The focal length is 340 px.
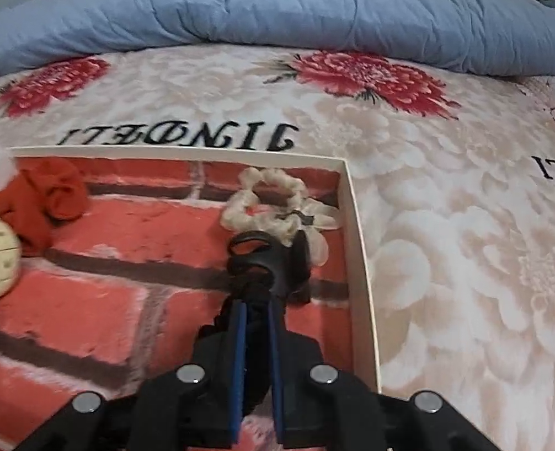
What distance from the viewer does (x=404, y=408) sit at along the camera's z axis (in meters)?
0.07

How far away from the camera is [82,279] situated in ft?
0.66

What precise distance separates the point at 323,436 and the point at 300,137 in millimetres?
310

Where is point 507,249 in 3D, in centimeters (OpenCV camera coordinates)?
(19.3, 2.1, 23.7)

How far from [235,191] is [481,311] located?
209mm

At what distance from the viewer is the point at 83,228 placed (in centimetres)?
23.5

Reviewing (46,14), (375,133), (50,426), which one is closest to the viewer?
(50,426)

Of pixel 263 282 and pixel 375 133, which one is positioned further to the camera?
pixel 375 133

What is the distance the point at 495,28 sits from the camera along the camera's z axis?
500 millimetres

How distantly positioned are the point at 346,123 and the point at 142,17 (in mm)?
489

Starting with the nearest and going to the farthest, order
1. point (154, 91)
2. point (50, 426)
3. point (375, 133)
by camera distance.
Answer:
1. point (50, 426)
2. point (375, 133)
3. point (154, 91)

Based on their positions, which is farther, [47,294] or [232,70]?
[232,70]

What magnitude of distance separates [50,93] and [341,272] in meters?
0.55

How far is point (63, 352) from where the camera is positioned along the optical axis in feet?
0.54

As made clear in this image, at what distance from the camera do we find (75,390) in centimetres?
14.8

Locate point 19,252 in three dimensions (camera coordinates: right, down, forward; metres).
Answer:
(-0.179, 0.020, 0.186)

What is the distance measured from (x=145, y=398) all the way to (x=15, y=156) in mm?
327

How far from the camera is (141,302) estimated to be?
196mm

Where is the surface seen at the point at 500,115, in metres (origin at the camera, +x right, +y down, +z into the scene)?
(0.363, -0.173, 0.441)

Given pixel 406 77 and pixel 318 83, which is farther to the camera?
pixel 406 77

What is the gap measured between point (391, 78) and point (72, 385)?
56.2cm

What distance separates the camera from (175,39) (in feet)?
1.90

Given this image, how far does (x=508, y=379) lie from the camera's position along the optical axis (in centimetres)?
16.0
